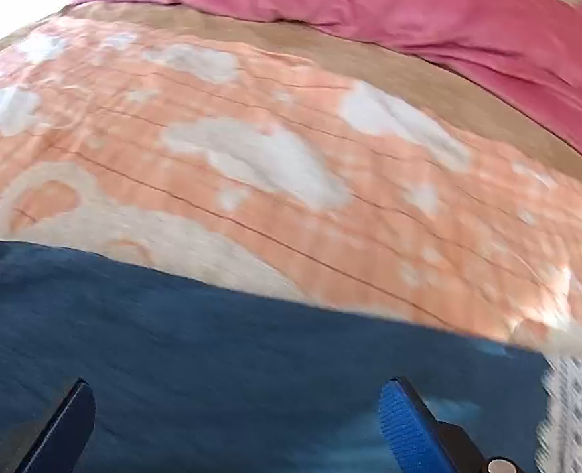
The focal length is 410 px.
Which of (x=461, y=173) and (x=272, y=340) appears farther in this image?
(x=461, y=173)

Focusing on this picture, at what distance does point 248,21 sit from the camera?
660 millimetres

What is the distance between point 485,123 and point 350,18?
0.294 metres

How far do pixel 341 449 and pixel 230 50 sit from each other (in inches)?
19.61

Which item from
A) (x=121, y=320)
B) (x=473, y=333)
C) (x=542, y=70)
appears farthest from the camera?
(x=542, y=70)

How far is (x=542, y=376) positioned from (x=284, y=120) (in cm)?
31.5

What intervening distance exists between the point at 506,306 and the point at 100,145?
361 millimetres

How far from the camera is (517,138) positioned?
0.468 metres

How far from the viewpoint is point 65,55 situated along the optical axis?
491 mm

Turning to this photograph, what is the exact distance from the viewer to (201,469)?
0.164 metres

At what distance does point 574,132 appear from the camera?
48.7cm

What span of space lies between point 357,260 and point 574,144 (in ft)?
1.505

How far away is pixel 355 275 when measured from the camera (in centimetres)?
26.8

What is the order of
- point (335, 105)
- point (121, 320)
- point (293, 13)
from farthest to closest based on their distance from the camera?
point (293, 13) > point (335, 105) > point (121, 320)

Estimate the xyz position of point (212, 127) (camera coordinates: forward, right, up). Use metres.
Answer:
(0.377, -0.072, 0.104)

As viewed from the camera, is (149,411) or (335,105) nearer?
(149,411)

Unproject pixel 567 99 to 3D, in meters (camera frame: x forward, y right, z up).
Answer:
(0.489, 0.417, 0.211)

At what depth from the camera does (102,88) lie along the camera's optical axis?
42.2 centimetres

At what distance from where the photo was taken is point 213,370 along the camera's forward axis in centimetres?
20.1

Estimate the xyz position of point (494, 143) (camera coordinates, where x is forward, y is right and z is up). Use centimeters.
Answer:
(41.0, 22.7, 10.6)

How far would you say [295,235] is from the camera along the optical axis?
0.289m

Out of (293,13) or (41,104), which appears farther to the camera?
(293,13)

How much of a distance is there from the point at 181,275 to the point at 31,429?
0.618 ft
